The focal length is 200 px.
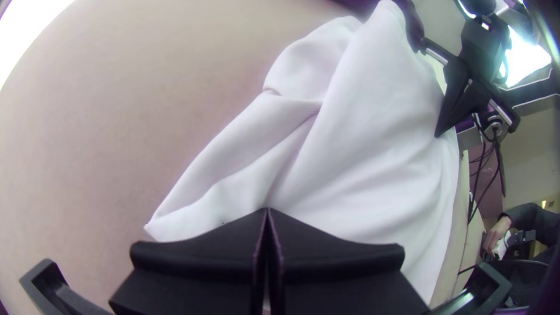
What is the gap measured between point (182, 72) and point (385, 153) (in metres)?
0.16

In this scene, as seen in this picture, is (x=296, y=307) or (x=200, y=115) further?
(x=200, y=115)

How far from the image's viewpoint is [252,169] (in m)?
0.11

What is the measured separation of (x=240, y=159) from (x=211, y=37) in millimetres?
111

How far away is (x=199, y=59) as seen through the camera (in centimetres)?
13.3

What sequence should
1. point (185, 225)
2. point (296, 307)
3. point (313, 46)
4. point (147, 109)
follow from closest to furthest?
point (296, 307)
point (185, 225)
point (147, 109)
point (313, 46)

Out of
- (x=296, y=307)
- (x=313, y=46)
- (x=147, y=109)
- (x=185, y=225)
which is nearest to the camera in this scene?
(x=296, y=307)

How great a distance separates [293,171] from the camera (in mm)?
116

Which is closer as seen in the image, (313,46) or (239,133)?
(239,133)

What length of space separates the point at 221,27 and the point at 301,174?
0.468 feet

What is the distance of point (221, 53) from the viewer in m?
0.14

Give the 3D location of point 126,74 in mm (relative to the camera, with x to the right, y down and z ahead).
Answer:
(-104, -65, 113)

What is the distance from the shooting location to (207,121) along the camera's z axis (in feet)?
0.41

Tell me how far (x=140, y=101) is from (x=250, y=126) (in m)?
0.08

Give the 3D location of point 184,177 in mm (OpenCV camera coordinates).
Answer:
(-45, 9, 104)

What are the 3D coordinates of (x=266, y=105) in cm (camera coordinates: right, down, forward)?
(0.1, -3.2, 11.4)

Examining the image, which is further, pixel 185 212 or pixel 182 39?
pixel 182 39

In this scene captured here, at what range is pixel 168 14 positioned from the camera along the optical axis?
0.439ft

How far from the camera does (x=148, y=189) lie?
0.342 ft

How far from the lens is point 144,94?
0.376 ft

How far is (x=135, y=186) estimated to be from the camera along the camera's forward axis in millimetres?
102
